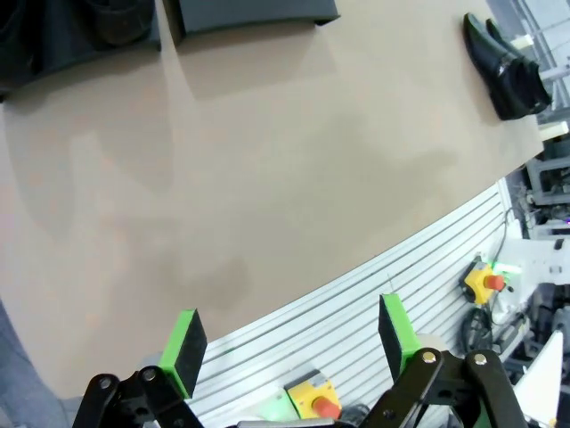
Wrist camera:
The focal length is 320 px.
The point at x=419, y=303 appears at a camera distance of 26.2 inches.
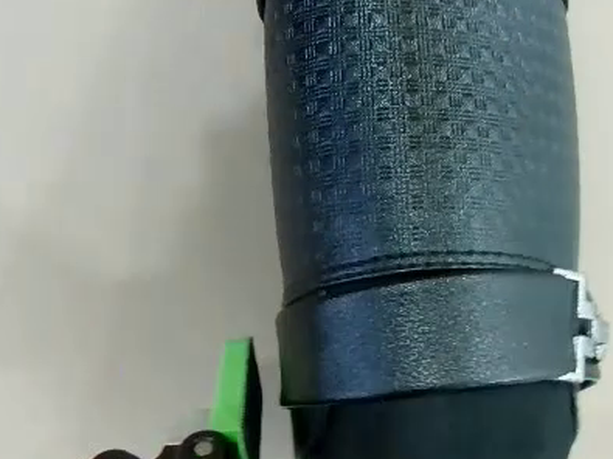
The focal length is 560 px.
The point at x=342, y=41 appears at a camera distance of 4.2 inches.
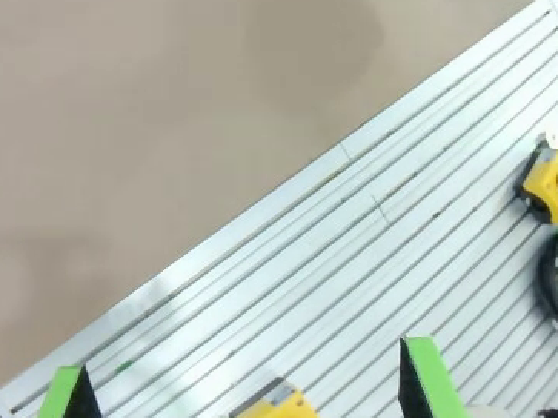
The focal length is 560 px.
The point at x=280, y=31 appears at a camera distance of 18.8 inches.
